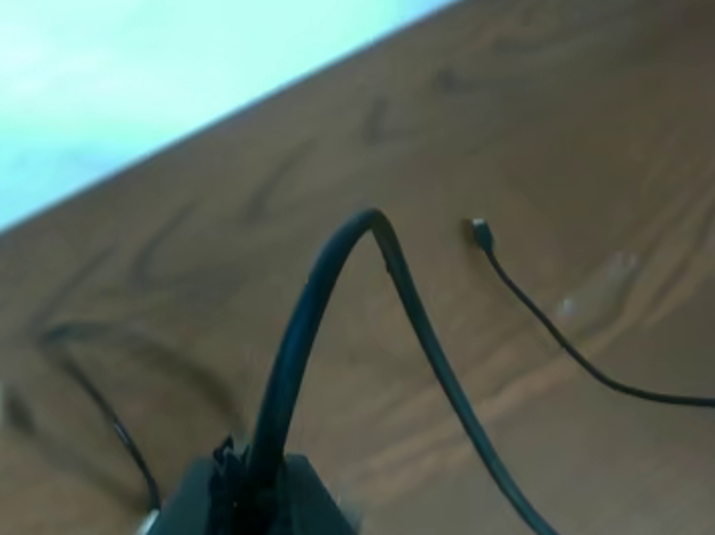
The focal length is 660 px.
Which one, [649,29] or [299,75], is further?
[649,29]

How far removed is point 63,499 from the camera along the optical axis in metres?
0.420

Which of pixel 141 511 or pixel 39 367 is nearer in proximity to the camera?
pixel 141 511

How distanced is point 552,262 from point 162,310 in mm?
309

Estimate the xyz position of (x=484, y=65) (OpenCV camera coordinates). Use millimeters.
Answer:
(116, -192, 642)

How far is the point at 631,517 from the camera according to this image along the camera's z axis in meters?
0.458

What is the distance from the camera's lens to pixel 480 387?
0.490m

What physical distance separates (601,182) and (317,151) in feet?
0.785

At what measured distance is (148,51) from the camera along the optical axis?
47.9 centimetres

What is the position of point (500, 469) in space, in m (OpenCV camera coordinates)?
(0.094, 0.136, 0.463)

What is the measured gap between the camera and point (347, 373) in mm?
485

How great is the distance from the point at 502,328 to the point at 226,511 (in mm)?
451

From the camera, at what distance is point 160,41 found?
18.90 inches

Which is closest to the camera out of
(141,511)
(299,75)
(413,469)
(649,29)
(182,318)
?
(141,511)

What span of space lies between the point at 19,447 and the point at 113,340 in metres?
0.101

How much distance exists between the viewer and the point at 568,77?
25.29 inches

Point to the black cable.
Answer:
(297, 350)

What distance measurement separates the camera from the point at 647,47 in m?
0.669
